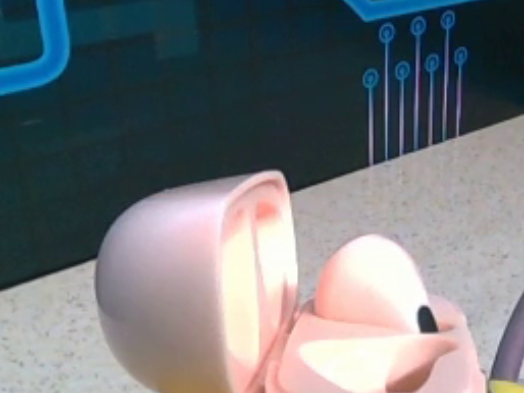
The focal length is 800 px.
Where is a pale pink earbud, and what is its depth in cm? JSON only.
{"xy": [372, 286], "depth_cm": 8.7}
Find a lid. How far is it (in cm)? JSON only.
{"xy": [194, 282], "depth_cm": 6.9}
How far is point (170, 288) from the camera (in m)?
0.07
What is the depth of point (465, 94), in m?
0.80
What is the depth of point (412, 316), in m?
0.09
